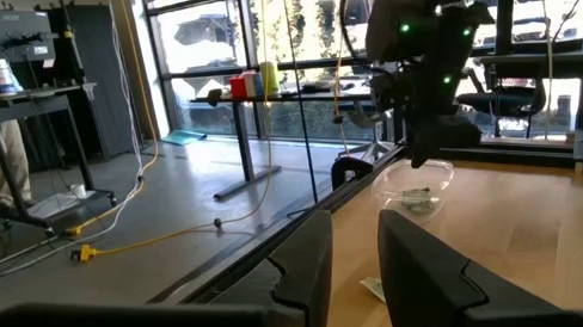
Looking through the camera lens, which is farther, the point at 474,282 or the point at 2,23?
the point at 2,23

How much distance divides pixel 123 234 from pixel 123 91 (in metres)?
1.993

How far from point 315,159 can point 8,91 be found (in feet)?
7.130

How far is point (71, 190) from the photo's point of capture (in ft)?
9.674

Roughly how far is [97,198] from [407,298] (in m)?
3.139

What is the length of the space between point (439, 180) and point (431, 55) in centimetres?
20.4

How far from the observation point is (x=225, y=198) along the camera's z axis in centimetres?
287.2

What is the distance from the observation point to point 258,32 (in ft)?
12.218

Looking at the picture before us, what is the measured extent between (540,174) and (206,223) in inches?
83.74

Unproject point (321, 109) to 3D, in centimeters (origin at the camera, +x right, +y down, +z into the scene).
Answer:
(28.2, -49.8, 353.8)

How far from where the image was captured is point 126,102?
4.005 metres

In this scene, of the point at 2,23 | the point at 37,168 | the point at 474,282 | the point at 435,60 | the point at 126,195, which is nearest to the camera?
the point at 474,282

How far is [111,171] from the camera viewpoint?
3770 mm

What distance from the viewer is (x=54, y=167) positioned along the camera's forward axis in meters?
3.691

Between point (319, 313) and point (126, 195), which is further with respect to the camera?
point (126, 195)

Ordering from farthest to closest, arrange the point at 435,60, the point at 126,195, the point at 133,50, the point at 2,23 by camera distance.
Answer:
the point at 133,50, the point at 126,195, the point at 2,23, the point at 435,60

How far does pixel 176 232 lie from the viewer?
7.957 feet

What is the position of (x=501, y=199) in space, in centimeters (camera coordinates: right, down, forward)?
(30.9, 5.4, 55.3)

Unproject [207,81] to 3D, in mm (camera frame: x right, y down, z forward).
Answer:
(-922, -900, 4287)

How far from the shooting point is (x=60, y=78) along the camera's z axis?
2.811 meters

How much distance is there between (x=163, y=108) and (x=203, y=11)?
1.267 meters

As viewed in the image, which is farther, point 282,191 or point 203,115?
point 203,115

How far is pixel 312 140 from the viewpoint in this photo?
368.2 cm
